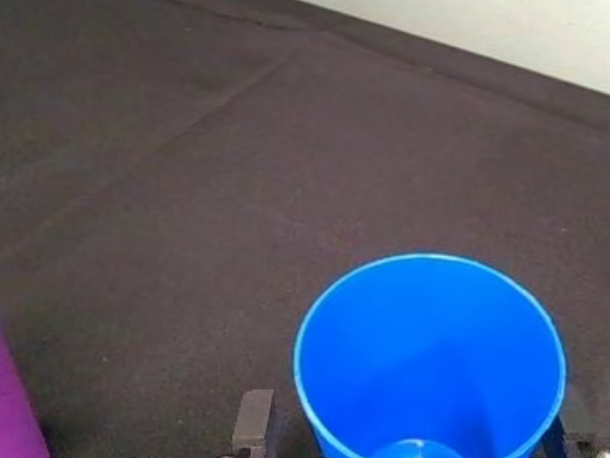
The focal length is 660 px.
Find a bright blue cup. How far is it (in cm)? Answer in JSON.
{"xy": [430, 360], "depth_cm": 20.1}
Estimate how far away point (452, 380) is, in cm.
20.2
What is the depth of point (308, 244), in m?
0.296
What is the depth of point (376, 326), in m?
0.189
